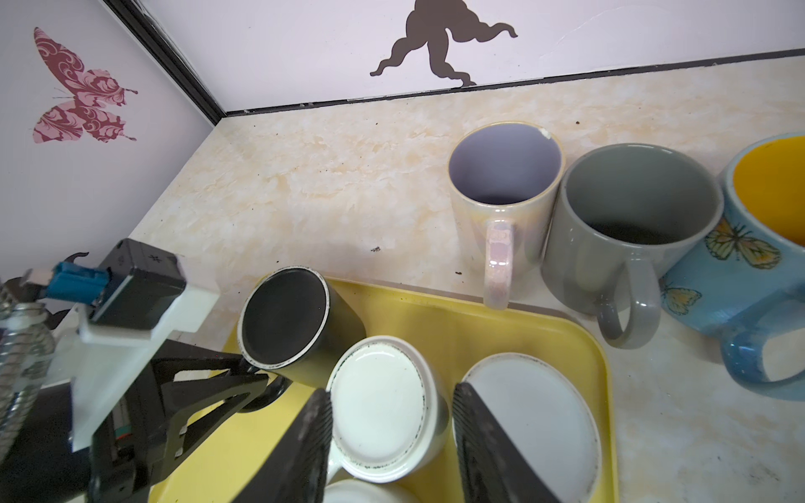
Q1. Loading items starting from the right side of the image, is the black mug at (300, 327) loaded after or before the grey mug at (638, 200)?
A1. after

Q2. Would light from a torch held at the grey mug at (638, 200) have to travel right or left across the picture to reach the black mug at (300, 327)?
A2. left

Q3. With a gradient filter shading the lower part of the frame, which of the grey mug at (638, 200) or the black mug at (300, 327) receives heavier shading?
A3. the black mug

